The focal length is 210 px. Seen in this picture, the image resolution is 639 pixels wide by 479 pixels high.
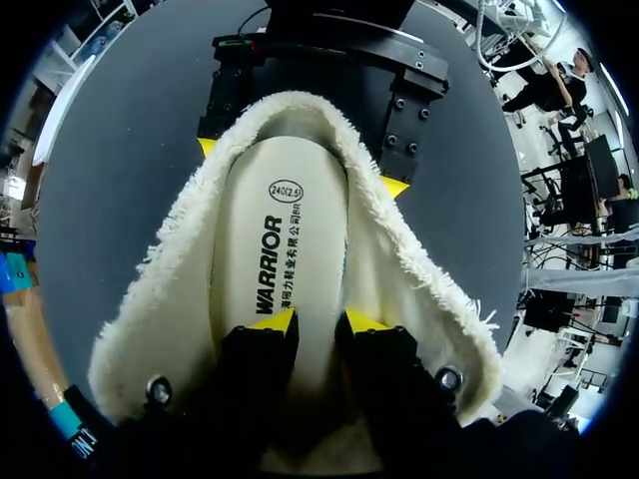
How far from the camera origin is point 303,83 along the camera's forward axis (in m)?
0.131

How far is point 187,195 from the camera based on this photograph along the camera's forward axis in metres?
0.063

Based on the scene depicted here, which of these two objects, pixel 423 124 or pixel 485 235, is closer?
pixel 423 124

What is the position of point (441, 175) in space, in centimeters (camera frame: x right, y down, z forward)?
(9.4, -4.7, 14.2)

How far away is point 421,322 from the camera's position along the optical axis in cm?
7.1

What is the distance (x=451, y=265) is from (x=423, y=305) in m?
0.092

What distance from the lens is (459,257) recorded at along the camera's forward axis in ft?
0.459

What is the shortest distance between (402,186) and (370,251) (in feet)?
0.123

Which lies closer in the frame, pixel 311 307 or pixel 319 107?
pixel 319 107

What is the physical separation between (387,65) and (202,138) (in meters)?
0.106

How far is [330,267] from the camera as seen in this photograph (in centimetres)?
10.8

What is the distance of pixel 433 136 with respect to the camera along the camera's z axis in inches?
5.64

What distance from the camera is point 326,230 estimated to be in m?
0.109

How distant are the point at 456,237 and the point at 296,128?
0.452ft

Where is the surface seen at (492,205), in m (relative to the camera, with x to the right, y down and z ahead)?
(0.161, -0.028, 0.149)

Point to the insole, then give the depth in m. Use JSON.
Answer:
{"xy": [289, 259], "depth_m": 0.106}

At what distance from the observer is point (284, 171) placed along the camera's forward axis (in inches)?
4.14
